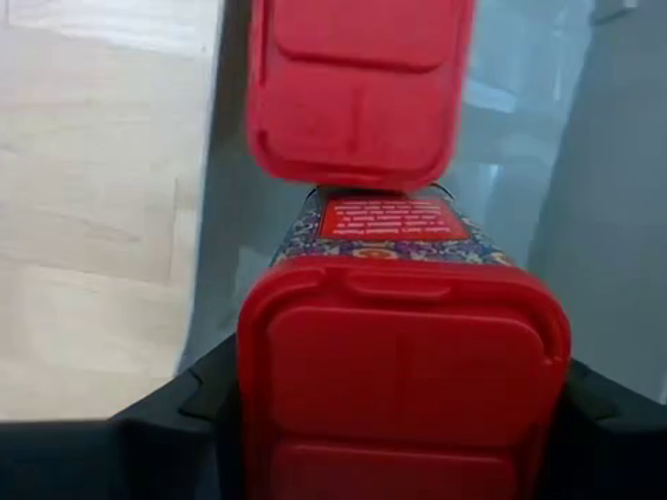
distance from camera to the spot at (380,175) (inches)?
3.5 inches.

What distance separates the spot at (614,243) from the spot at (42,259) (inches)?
8.5 inches.

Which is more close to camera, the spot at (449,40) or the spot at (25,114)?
The spot at (449,40).

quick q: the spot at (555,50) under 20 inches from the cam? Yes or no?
Yes.

